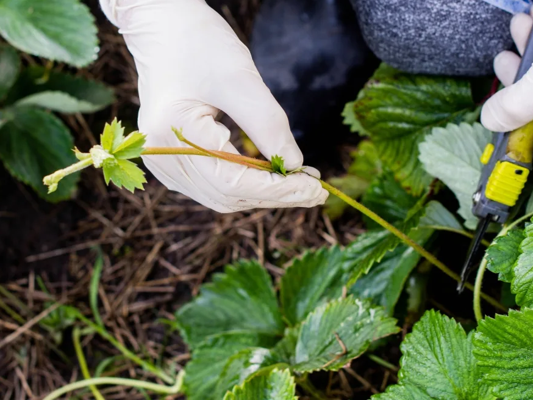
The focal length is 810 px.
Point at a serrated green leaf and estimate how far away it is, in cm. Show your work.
Pixel: (408, 117)
Opposite edges: (382, 160), (439, 76)
Apparent size = sqrt((439 - 382)**2 + (160 - 76)**2) = 102 px
Actual size ~ 7.4 cm
Depth = focal length * actual size / apparent size = 810 * 7.4 / 102 = 58.8 cm
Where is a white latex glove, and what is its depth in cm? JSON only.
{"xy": [202, 90], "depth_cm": 48.7}
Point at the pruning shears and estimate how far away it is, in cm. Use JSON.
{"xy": [516, 142], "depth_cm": 48.9}
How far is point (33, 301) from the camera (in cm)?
69.9
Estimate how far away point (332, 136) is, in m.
0.70
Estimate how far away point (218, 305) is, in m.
0.61
